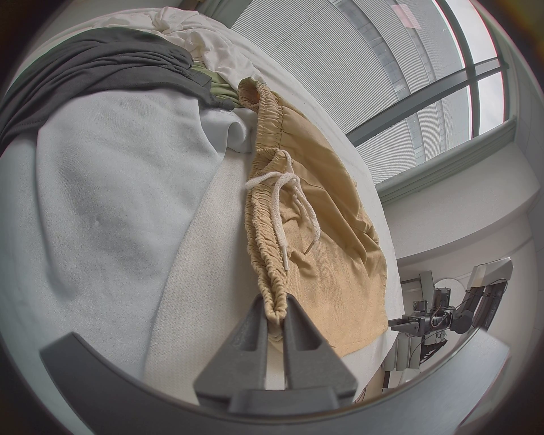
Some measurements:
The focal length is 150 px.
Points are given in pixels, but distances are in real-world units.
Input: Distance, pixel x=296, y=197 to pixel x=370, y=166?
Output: 1.693 meters
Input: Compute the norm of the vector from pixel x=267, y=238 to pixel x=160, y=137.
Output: 0.112 meters
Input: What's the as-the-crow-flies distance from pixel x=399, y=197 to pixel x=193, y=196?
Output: 2.246 meters
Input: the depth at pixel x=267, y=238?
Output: 0.107 meters
